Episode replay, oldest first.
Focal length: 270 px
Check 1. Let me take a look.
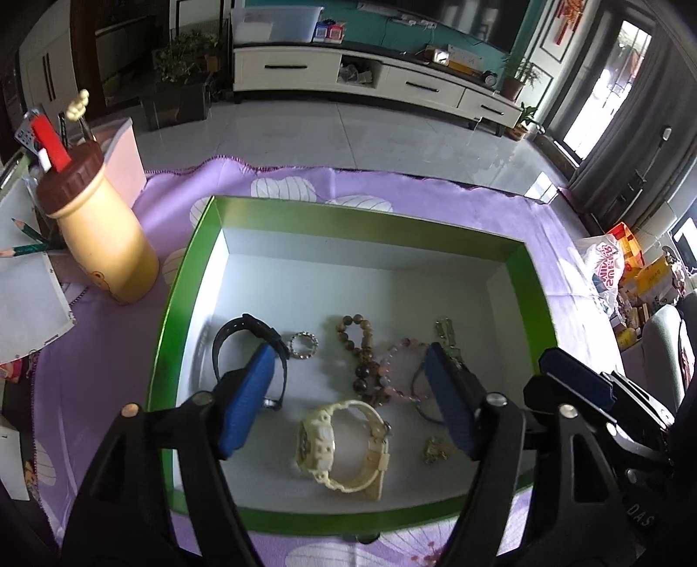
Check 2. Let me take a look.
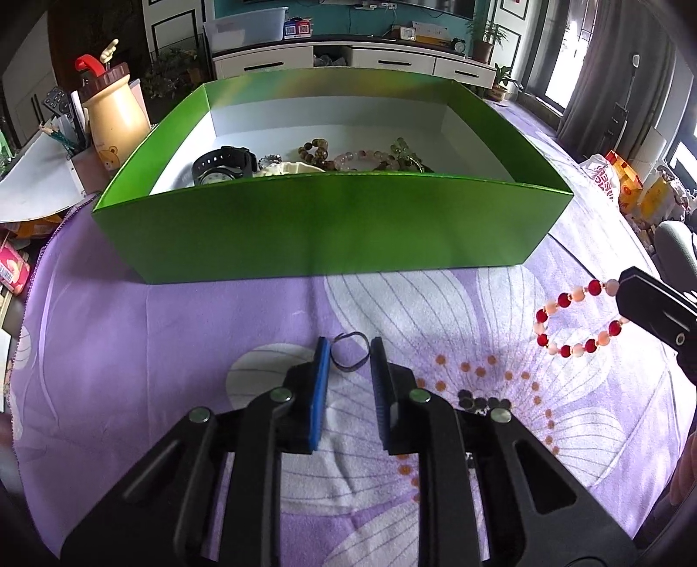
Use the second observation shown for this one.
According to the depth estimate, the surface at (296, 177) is 9.9 centimetres from the camera.
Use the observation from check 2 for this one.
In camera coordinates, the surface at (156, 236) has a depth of 11.4 centimetres.
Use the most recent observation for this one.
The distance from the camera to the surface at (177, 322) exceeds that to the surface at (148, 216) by 3.6 centimetres.
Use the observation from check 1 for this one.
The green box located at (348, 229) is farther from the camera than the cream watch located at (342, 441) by 3.9 centimetres.
